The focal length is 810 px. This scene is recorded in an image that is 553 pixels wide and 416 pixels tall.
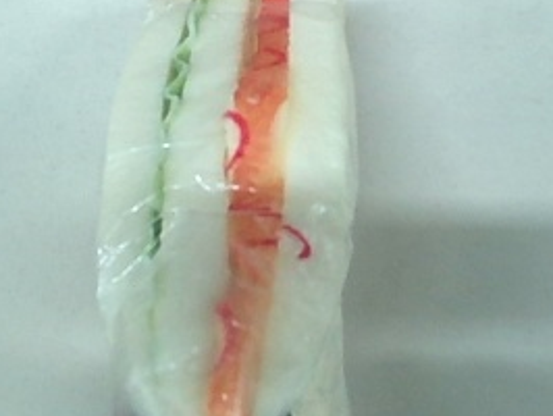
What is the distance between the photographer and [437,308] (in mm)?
248

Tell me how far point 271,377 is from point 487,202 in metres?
0.133

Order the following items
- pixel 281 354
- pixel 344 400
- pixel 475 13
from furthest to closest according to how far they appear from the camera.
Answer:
pixel 475 13, pixel 344 400, pixel 281 354

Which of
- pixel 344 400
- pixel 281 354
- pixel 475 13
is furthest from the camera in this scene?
pixel 475 13

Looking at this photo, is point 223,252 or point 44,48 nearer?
point 223,252

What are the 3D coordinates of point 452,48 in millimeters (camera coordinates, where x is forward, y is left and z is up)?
(238, -53, 48)

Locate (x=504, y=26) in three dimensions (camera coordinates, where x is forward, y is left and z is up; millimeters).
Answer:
(237, -68, 55)

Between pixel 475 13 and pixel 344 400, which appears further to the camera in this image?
pixel 475 13

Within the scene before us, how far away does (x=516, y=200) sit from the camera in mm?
244

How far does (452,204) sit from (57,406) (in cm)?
13.6

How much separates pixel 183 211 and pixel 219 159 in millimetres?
11

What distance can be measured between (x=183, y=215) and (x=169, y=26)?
0.046 metres

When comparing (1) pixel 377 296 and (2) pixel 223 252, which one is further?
(1) pixel 377 296

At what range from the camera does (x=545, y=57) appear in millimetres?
238

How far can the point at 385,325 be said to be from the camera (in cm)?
24.8

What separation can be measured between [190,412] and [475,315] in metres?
0.143

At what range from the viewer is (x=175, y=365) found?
12.8 cm

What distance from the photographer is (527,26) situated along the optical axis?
237mm

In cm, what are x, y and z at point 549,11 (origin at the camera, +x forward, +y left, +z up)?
(23.7, -8.2, 5.9)

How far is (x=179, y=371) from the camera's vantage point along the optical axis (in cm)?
12.8

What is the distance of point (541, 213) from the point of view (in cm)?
24.4

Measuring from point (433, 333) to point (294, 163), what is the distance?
0.125 meters

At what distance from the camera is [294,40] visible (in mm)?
156
